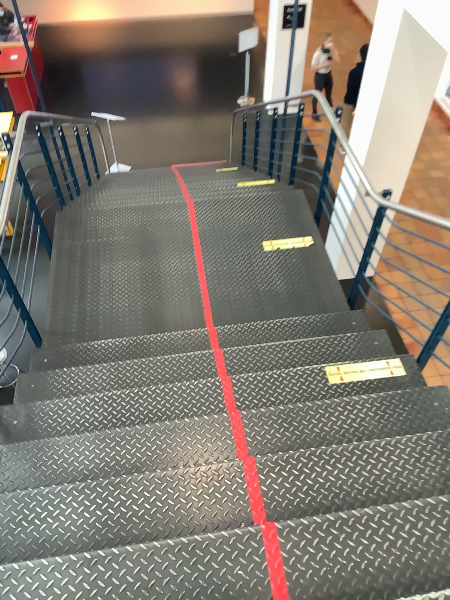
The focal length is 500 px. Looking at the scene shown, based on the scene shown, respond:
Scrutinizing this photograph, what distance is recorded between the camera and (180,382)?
8.66 feet

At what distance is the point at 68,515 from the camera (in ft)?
5.82

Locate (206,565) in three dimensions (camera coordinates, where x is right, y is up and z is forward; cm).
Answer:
(-6, -84, 153)

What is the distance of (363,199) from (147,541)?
248 cm

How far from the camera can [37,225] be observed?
360 centimetres

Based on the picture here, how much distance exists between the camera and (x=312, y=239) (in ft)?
13.1

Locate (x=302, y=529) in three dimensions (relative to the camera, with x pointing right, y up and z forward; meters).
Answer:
(0.26, -0.77, 1.61)

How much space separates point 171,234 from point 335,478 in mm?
2623

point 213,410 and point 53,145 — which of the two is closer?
point 213,410

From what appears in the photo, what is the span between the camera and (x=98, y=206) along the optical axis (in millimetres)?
4492

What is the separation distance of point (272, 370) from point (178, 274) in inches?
53.1

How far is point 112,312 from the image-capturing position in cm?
351

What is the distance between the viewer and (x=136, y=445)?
7.13 ft

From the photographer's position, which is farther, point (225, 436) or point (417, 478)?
point (225, 436)

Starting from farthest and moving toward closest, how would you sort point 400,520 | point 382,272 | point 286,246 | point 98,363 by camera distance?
1. point 286,246
2. point 382,272
3. point 98,363
4. point 400,520

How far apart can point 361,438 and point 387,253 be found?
4.44ft

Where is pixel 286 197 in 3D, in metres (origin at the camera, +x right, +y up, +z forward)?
(0.56, 0.87, 4.45)

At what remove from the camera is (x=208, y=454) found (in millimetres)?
2057

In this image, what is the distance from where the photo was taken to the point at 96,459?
210 cm

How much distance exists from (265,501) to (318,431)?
1.51 ft

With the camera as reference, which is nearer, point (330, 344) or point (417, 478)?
point (417, 478)

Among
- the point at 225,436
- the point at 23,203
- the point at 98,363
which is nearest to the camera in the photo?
the point at 225,436

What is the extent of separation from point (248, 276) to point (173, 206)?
1100 mm
